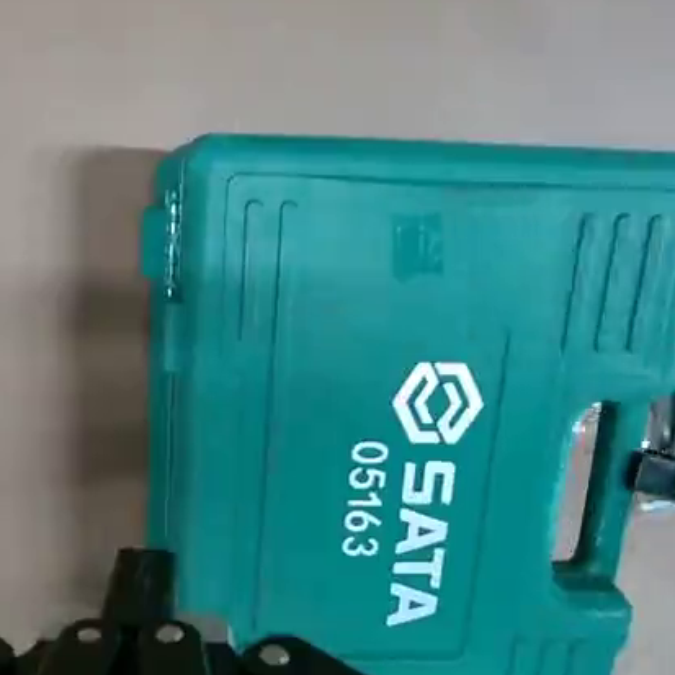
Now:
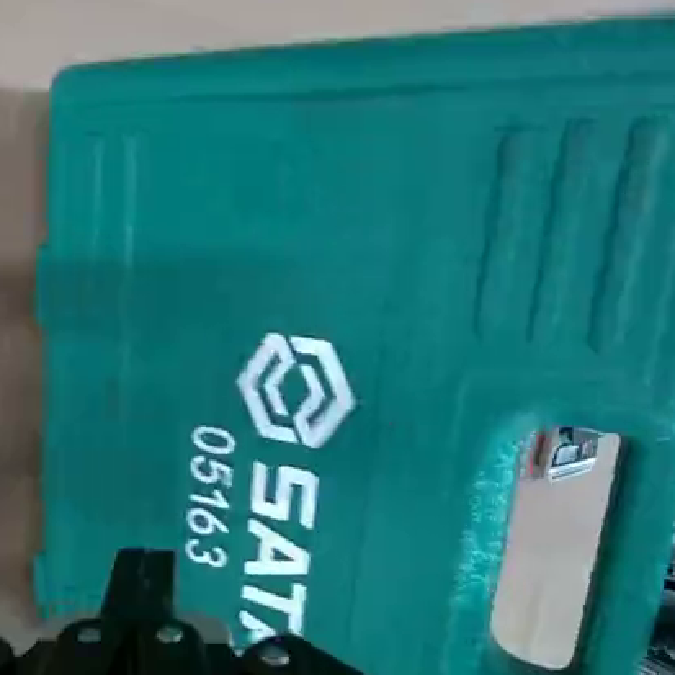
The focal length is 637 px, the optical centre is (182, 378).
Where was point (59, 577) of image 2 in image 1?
hidden
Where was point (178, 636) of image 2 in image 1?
on the gripper
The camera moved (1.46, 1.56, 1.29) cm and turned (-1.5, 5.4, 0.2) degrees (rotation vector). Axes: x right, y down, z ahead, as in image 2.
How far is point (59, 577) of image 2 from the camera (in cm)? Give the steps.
In image 1: hidden, so can't triangulate
Depth ≈ 27.3 cm
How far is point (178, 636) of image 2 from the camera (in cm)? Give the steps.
In image 1: it moves with the camera, so can't triangulate
Depth ≈ 10.8 cm
